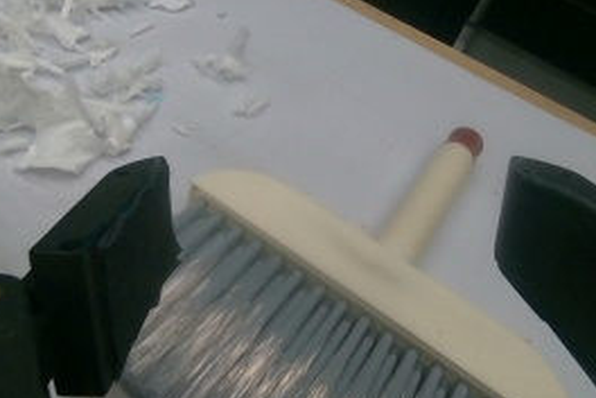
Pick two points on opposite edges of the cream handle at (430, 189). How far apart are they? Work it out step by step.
Real size ~ 2.2 cm
Edges: (417, 181), (451, 203)
Size in pixels = sqrt((451 - 417)**2 + (203 - 181)**2) = 40 px
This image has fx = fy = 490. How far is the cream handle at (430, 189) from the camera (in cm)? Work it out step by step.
Depth = focal length * real size / size in pixels = 490 * 2.2 / 40 = 26.9 cm
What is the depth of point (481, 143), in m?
0.326
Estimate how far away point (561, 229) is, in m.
0.082
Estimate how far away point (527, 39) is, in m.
1.546
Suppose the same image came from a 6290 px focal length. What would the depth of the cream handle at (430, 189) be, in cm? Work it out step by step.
Depth = focal length * real size / size in pixels = 6290 * 2.2 / 40 = 346.0 cm
